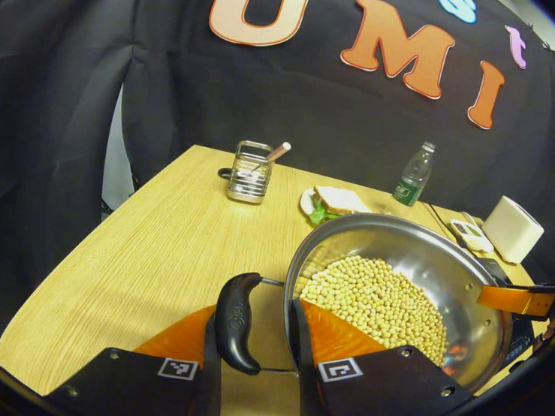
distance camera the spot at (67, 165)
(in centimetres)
Roughly 48.3 centimetres from the viewpoint.

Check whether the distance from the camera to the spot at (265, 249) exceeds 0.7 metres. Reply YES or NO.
NO.

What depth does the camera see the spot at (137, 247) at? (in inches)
That's 11.0 inches.

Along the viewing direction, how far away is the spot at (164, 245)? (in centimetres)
Its depth is about 30.1 centimetres.

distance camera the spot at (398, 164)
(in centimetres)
That's 74.1 centimetres.

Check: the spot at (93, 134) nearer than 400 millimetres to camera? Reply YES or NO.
NO.

